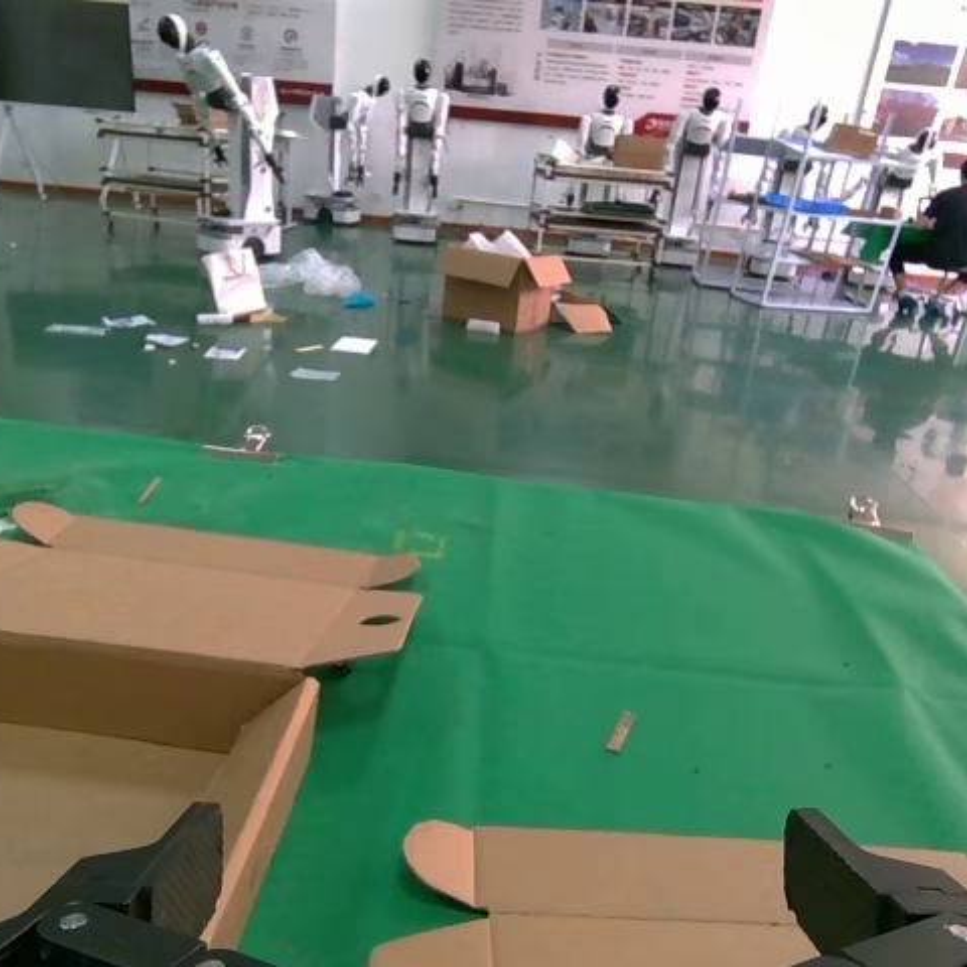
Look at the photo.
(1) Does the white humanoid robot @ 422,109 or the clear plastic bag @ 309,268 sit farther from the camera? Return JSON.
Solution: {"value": "white humanoid robot"}
